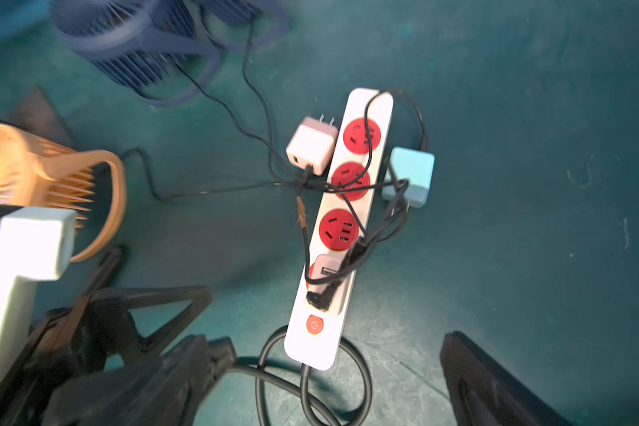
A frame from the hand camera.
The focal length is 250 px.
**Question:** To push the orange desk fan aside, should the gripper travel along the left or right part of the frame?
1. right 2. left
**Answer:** 2

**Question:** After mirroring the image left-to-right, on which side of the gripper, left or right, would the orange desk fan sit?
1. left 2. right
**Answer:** 2

